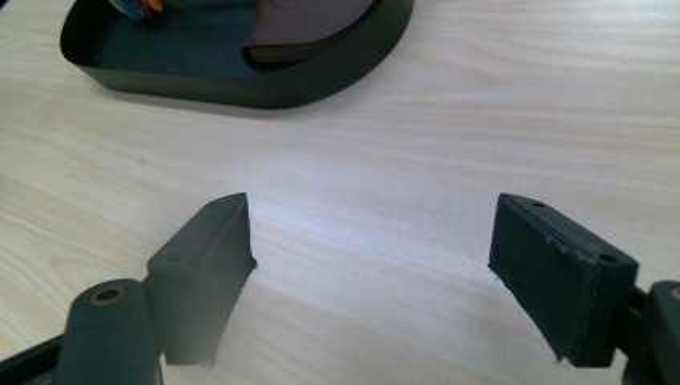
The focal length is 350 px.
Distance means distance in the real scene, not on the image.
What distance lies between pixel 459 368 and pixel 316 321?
0.060 meters

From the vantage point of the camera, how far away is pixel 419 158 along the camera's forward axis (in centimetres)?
17.0

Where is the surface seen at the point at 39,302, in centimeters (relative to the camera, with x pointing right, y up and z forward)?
(-18.1, -6.6, 20.9)

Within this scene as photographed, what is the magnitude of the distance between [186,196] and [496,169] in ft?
0.556

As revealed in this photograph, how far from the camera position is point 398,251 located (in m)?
0.154

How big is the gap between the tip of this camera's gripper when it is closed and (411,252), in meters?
0.049

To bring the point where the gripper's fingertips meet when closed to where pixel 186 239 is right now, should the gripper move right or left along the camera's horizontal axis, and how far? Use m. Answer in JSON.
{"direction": "left", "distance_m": 0.042}

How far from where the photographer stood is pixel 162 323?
6.8 cm

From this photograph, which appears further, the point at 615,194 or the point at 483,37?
the point at 483,37

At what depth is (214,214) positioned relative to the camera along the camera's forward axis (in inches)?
3.48

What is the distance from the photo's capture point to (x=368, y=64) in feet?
0.645

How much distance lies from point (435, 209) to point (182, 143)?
0.167 meters

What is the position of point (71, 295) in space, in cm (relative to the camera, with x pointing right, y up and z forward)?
(-15.7, -6.0, 20.3)

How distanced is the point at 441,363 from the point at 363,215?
70mm

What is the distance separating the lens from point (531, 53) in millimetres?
174

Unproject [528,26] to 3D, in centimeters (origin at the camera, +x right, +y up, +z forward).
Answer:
(9.9, 8.8, 18.1)

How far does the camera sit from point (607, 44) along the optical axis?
16.3 centimetres

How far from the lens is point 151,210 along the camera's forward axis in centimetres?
21.1

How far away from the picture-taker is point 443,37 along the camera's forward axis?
19.5 centimetres

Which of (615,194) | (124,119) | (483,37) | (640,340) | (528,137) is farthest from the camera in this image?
(124,119)

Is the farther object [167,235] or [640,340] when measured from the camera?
[167,235]

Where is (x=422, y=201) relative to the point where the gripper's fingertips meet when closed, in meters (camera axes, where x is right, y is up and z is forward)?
(0.030, 0.005, 0.048)

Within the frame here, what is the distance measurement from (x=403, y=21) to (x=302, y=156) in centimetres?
9.9

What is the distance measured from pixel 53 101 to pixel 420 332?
1.162ft

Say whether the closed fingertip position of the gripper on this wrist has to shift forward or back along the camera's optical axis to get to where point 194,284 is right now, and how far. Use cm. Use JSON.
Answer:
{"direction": "back", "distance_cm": 4.5}

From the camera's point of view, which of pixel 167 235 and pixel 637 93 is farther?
pixel 167 235

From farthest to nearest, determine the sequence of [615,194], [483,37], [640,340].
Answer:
1. [483,37]
2. [615,194]
3. [640,340]
